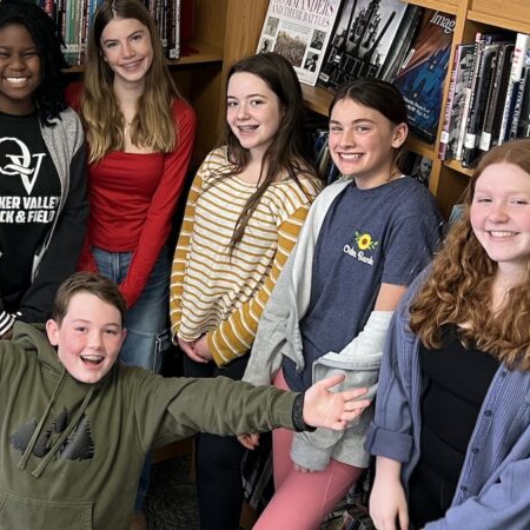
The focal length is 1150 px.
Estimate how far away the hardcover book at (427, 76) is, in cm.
277.1
